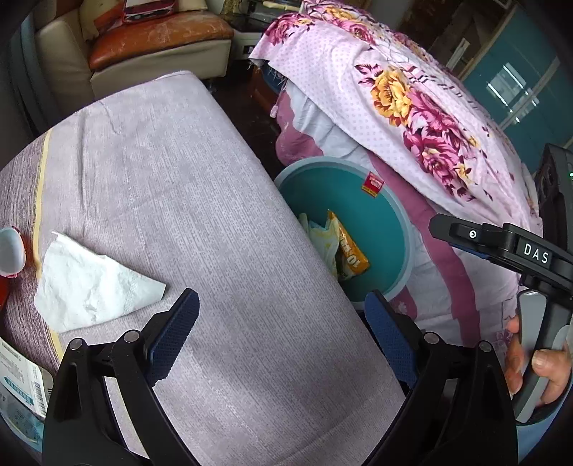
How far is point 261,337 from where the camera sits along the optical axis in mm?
150

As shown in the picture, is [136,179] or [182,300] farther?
[136,179]

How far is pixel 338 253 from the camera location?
41.4cm

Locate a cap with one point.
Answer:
(10,252)

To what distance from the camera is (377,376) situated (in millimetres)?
154

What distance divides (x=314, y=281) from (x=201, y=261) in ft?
0.303

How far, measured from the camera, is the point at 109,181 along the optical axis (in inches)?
6.43

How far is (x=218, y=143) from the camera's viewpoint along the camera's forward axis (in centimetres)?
20.9

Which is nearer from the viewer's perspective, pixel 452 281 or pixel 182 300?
pixel 182 300

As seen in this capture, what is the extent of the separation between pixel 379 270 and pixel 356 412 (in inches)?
10.21

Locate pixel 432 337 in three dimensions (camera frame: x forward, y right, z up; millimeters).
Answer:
(65, 60, -41)

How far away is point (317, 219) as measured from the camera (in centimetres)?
45.7

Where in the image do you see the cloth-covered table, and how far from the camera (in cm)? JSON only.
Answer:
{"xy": [200, 200], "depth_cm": 18.1}

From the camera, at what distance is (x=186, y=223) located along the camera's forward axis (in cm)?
17.0

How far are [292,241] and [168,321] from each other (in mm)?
125

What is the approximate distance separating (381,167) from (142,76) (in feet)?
3.110

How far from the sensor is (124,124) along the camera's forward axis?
0.192 metres

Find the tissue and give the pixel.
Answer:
(91, 283)

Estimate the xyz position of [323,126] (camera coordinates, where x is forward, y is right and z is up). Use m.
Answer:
(0.481, 0.105, 0.258)

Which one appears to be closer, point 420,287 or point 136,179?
point 136,179
